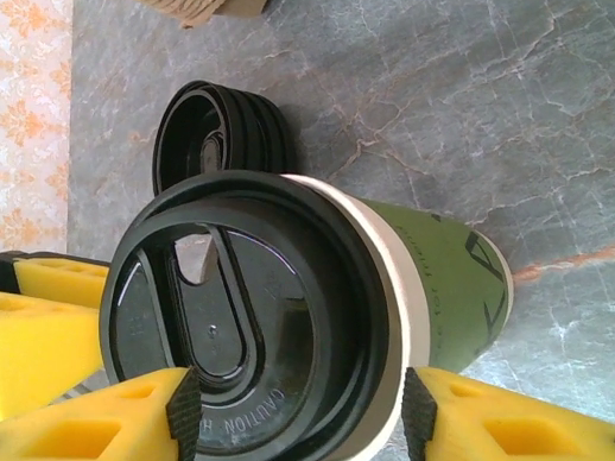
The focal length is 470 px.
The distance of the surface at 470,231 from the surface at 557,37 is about 3.4 in.
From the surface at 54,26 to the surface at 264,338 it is 26.5 in.
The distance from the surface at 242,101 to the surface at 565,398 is 8.2 in.
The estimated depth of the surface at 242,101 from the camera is 10.1 in.
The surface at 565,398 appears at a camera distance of 7.4 in.
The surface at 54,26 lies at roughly 24.1 in from the camera.
